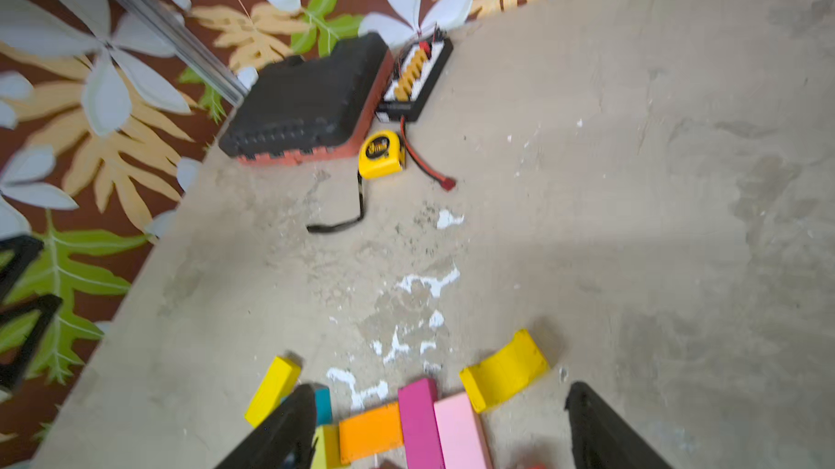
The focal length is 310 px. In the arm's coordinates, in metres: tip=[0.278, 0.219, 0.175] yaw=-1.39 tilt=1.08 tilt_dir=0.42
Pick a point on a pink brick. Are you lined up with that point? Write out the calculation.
Pink brick: pixel (462, 447)
Where the gripper would land, going straight down: (528, 420)
Error right in the image ≈ -0.045 m
Error up in the image ≈ -0.015 m
Image right, in the arm's axes = (cos(yaw), sin(yaw)) = (cos(-1.39), sin(-1.39)) = (0.180, -0.984)
Image up, in the arm's axes = (-sin(yaw), cos(yaw)) = (0.984, 0.180)
Move = error right · image right + error up · image up = -0.045 · (0.180, -0.984) + (-0.015) · (0.984, 0.180) = (-0.023, 0.042) m
Goal = tip + move = (0.278, 0.219) + (-0.023, 0.042) = (0.255, 0.261) m
Length of the move = √((-0.023)² + 0.042²) = 0.048 m
Lined up (within 0.02 m)? 0.048 ≥ 0.02, so no
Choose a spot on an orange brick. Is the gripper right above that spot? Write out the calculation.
Orange brick: pixel (372, 430)
Where the gripper would land, going straight down: (528, 420)
Error right in the image ≈ -0.121 m
Error up in the image ≈ -0.004 m
Image right, in the arm's axes = (cos(yaw), sin(yaw)) = (cos(-1.39), sin(-1.39)) = (0.180, -0.984)
Image up, in the arm's axes = (-sin(yaw), cos(yaw)) = (0.984, 0.180)
Move = error right · image right + error up · image up = -0.121 · (0.180, -0.984) + (-0.004) · (0.984, 0.180) = (-0.026, 0.118) m
Goal = tip + move = (0.278, 0.219) + (-0.026, 0.118) = (0.252, 0.337) m
Length of the move = √((-0.026)² + 0.118²) = 0.121 m
Lined up (within 0.02 m)? 0.121 ≥ 0.02, so no
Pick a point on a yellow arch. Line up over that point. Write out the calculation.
Yellow arch: pixel (505, 374)
Where the gripper would land, going straight down: (528, 420)
Error right in the image ≈ -0.010 m
Error up in the image ≈ 0.028 m
Image right, in the arm's axes = (cos(yaw), sin(yaw)) = (cos(-1.39), sin(-1.39)) = (0.180, -0.984)
Image up, in the arm's axes = (-sin(yaw), cos(yaw)) = (0.984, 0.180)
Move = error right · image right + error up · image up = -0.010 · (0.180, -0.984) + 0.028 · (0.984, 0.180) = (0.026, 0.015) m
Goal = tip + move = (0.278, 0.219) + (0.026, 0.015) = (0.304, 0.234) m
Length of the move = √(0.026² + 0.015²) = 0.030 m
Already lined up (within 0.02 m)? 0.030 ≥ 0.02, so no
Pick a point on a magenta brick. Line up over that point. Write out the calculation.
Magenta brick: pixel (419, 427)
Where the gripper would land, going straight down: (528, 420)
Error right in the image ≈ -0.080 m
Error up in the image ≈ -0.004 m
Image right, in the arm's axes = (cos(yaw), sin(yaw)) = (cos(-1.39), sin(-1.39)) = (0.180, -0.984)
Image up, in the arm's axes = (-sin(yaw), cos(yaw)) = (0.984, 0.180)
Move = error right · image right + error up · image up = -0.080 · (0.180, -0.984) + (-0.004) · (0.984, 0.180) = (-0.018, 0.078) m
Goal = tip + move = (0.278, 0.219) + (-0.018, 0.078) = (0.260, 0.297) m
Length of the move = √((-0.018)² + 0.078²) = 0.080 m
Already lined up (within 0.02 m)? 0.080 ≥ 0.02, so no
